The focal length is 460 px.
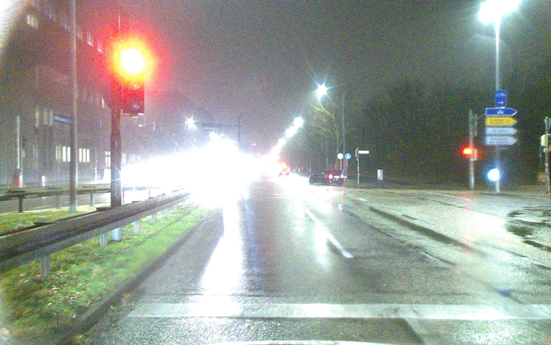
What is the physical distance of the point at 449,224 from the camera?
13.1 meters

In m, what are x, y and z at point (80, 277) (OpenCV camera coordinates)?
(-2.35, 1.20, 5.47)

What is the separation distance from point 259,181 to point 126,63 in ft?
111

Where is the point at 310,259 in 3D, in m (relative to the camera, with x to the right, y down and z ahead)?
(0.55, 1.51, 8.21)

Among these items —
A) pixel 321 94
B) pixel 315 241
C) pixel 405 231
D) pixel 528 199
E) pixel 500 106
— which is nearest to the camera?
pixel 315 241

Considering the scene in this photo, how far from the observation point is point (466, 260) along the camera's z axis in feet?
26.3

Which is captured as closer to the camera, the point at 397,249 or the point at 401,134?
the point at 397,249

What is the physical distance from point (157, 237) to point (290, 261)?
2.76 m

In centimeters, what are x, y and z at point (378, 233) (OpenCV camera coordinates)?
(239, 147, 1119)

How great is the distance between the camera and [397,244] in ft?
31.9

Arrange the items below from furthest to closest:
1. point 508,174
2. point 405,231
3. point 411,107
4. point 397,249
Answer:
point 411,107 > point 508,174 > point 405,231 > point 397,249

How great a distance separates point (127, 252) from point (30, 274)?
173cm

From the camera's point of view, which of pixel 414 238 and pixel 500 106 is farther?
pixel 500 106

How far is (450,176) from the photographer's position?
4888cm

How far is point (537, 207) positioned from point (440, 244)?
1095 cm

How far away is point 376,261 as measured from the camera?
26.0ft

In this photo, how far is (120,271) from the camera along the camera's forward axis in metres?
6.01

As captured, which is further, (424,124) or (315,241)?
(424,124)

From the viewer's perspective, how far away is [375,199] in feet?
73.6

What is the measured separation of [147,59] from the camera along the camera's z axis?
28.4 ft

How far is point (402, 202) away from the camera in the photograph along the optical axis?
2042cm

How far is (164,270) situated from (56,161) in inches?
2021

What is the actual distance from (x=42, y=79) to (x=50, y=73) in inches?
317
